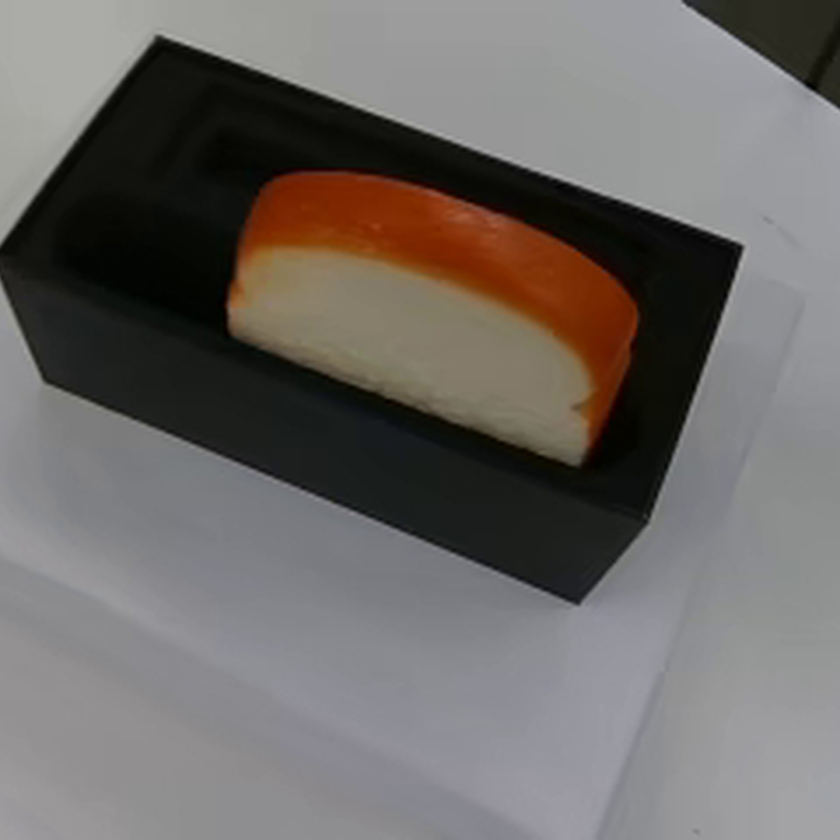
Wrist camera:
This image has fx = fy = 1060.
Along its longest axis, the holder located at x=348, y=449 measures one hundred eighty-nine millimetres.
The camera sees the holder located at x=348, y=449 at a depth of three hundred six millimetres.
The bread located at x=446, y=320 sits two hundred forty-six millimetres from the camera.
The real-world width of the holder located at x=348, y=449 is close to one hundred fourteen millimetres.
